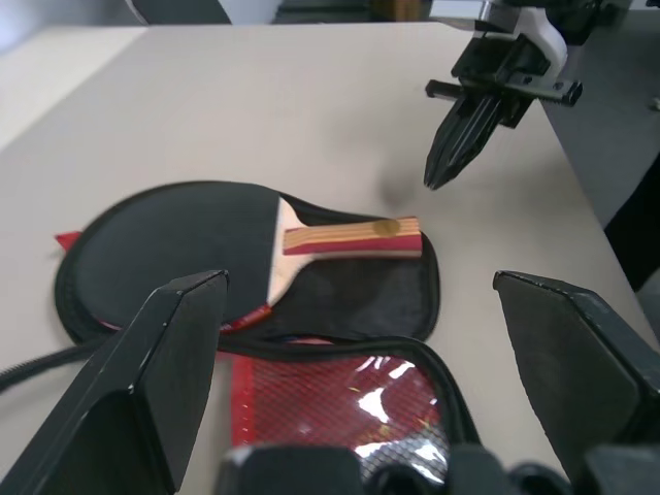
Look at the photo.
the surface at (370,288) / the surface at (265,325) distance (centimetres): 7.3
the surface at (595,382) z-depth (centimetres): 6.7
the surface at (211,179) camera depth (centimetres): 35.7
the surface at (138,31) vs the surface at (458,302) depth delta (centimetres): 37.9
